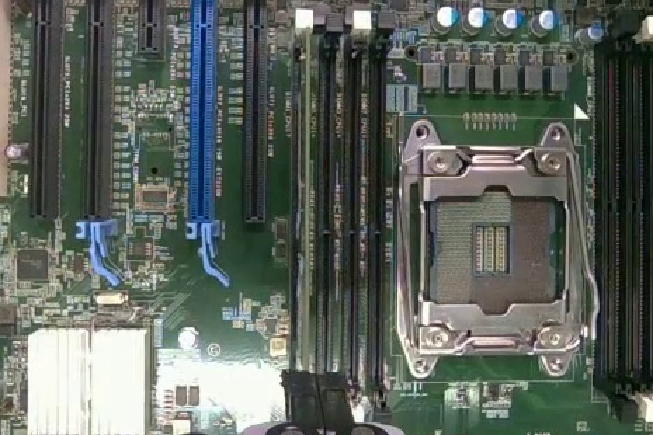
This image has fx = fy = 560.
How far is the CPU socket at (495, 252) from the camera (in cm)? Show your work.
Actual size ≈ 8.3 cm
Opposite edges: (494, 148), (497, 354)
Apparent size = √((497 - 494)² + (354 - 148)²) = 206 px
Distance from the camera = focal length × actual size / apparent size = 560 × 8.3 / 206 = 22.6 cm
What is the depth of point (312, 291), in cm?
22.1
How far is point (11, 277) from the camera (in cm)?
21.8
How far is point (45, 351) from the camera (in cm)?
20.8
